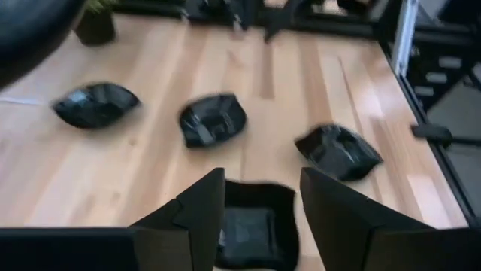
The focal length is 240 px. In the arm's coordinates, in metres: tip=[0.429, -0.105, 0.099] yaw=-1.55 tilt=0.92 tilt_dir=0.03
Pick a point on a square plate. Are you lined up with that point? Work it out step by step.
Square plate: pixel (252, 226)
Where the gripper would land if it went straight down: (255, 246)
Offset right in the image ≈ -0.003 m
Offset up in the image ≈ 0.020 m
Image right, in the arm's axes = (cos(yaw), sin(yaw)) = (cos(-1.55), sin(-1.55)) = (0.021, -1.000)
Image up, in the arm's axes = (-sin(yaw), cos(yaw)) = (1.000, 0.021)
Move = offset right × image right + offset up × image up = -0.003 × (0.021, -1.000) + 0.020 × (1.000, 0.021) = (0.020, 0.003) m
Goal = tip + move = (0.429, -0.105) + (0.020, 0.003) = (0.449, -0.102) m
Distance to move = √(0.020² + 0.003²) = 0.02022 m
Lined up (within 0.02 m)? 0.02022 ≥ 0.02, so no
